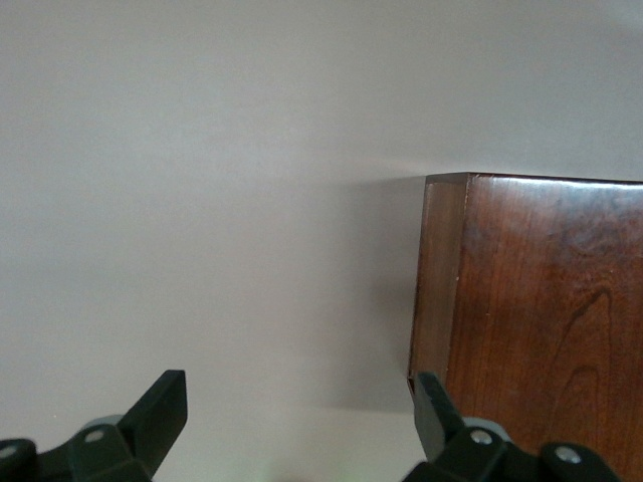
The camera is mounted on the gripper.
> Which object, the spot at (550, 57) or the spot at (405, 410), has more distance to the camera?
the spot at (405, 410)
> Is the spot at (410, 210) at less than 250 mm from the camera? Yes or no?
no
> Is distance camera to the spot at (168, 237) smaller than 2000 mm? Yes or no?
yes
